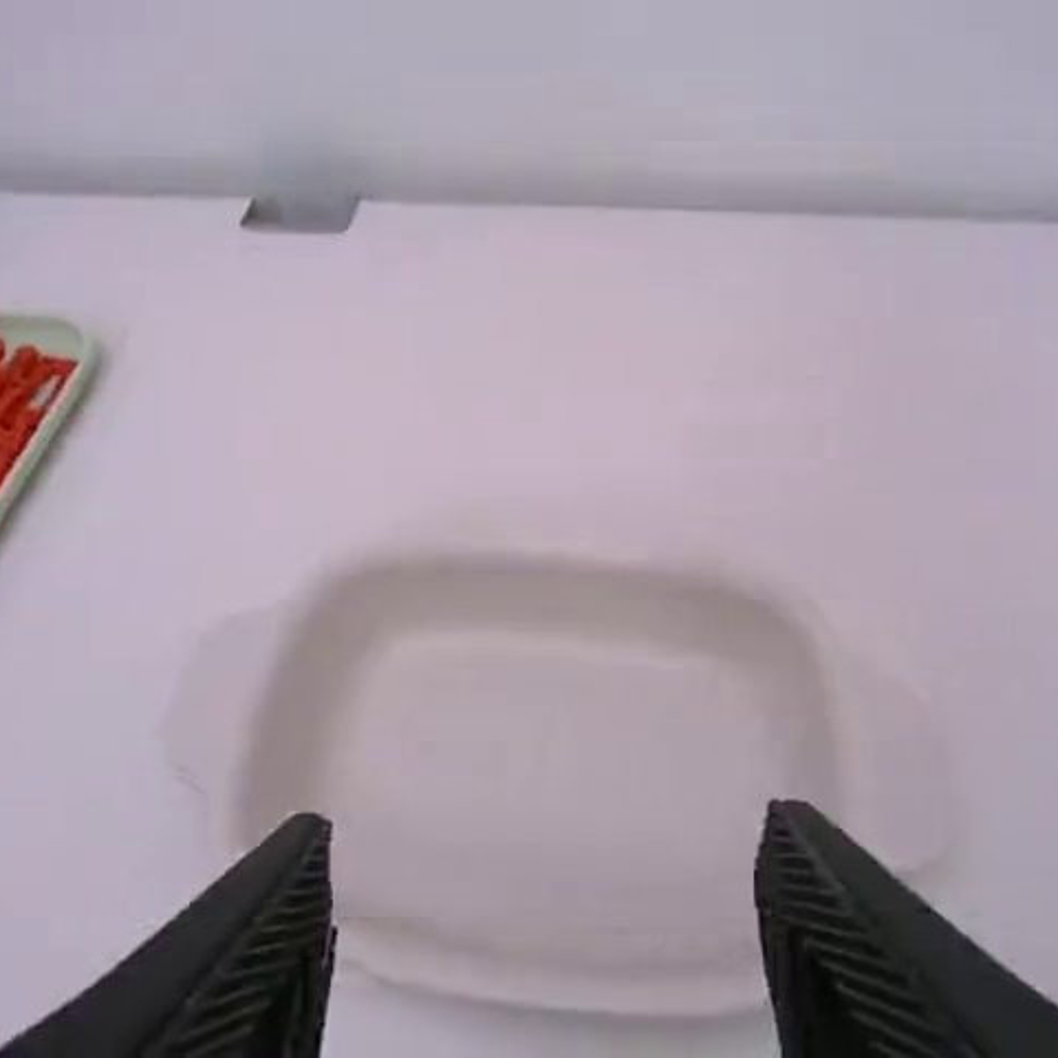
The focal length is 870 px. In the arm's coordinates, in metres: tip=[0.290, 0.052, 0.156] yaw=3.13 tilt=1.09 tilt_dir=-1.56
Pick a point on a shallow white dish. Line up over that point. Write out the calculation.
Shallow white dish: at (545, 748)
Where the gripper would land: (584, 1051)
Error right in the picture ≈ -0.011 m
Error up in the picture ≈ 0.093 m
Picture right, in the arm's axes = (cos(yaw), sin(yaw)) = (cos(3.13), sin(3.13)) = (-1.000, 0.012)
Picture up, in the arm's axes = (-sin(yaw), cos(yaw)) = (-0.012, -1.000)
Move = error right × picture right + error up × picture up = -0.011 × (-1.000, 0.012) + 0.093 × (-0.012, -1.000) = (0.010, -0.093) m
Goal = tip + move = (0.290, 0.052) + (0.010, -0.093) = (0.300, -0.041) m
Distance to move = √(0.010² + (-0.093)²) = 0.094 m
Lined up before the move (within 0.02 m)? 0.094 ≥ 0.02, so no
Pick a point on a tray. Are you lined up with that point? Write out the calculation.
Tray: at (54, 336)
Where the gripper would land: (584, 1051)
Error right in the picture ≈ -0.262 m
Error up in the picture ≈ 0.316 m
Picture right, in the arm's axes = (cos(yaw), sin(yaw)) = (cos(3.13), sin(3.13)) = (-1.000, 0.012)
Picture up, in the arm's axes = (-sin(yaw), cos(yaw)) = (-0.012, -1.000)
Move = error right × picture right + error up × picture up = -0.262 × (-1.000, 0.012) + 0.316 × (-0.012, -1.000) = (0.258, -0.319) m
Goal = tip + move = (0.290, 0.052) + (0.258, -0.319) = (0.548, -0.267) m
Distance to move = √(0.258² + (-0.319)²) = 0.410 m
Lined up (within 0.02 m)? 0.410 ≥ 0.02, so no
